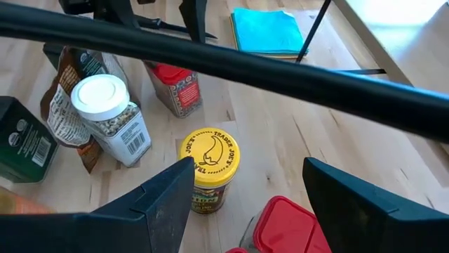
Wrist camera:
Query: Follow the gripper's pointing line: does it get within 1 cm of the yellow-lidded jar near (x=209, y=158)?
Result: no
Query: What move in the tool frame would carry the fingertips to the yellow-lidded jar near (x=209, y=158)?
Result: left by 2.5 cm, then down by 2.7 cm, then forward by 5.8 cm
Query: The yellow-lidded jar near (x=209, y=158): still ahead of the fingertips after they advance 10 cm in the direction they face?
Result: no
